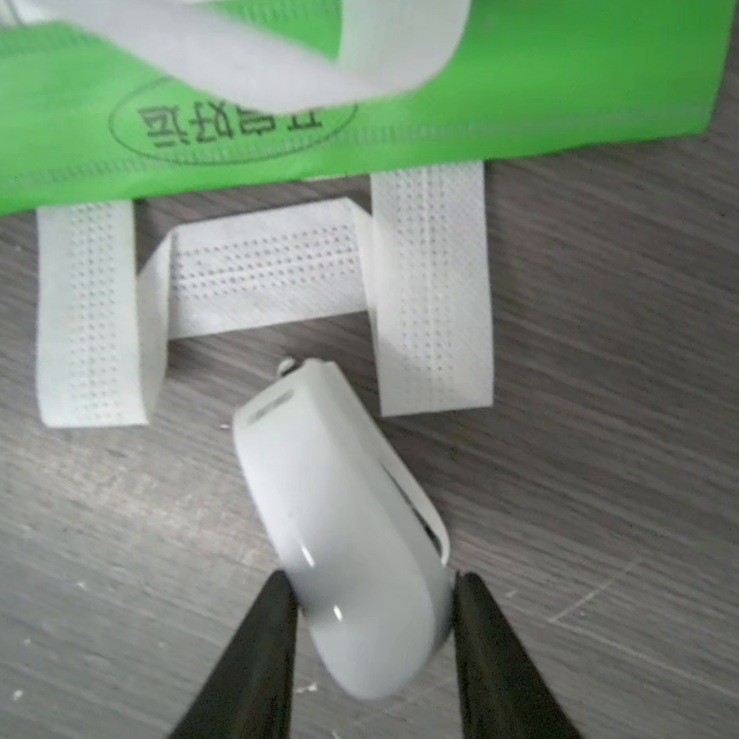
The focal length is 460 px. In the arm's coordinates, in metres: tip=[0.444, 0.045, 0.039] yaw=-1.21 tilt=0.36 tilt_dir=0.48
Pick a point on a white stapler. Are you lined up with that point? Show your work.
White stapler: pixel (337, 528)
Where the gripper would land: (391, 594)
Error right in the picture ≈ -0.009 m
Error up in the picture ≈ 0.017 m
Picture right, in the arm's axes = (cos(yaw), sin(yaw)) = (cos(-1.21), sin(-1.21)) = (0.353, -0.936)
Picture up, in the arm's axes = (-sin(yaw), cos(yaw)) = (0.936, 0.353)
Move = error right × picture right + error up × picture up = -0.009 × (0.353, -0.936) + 0.017 × (0.936, 0.353) = (0.013, 0.014) m
New position = tip + move = (0.444, 0.045) + (0.013, 0.014) = (0.457, 0.059) m
Length of the move = √(0.013² + 0.014²) = 0.019 m
Lined up (within 0.02 m)? 0.019 < 0.02, so yes
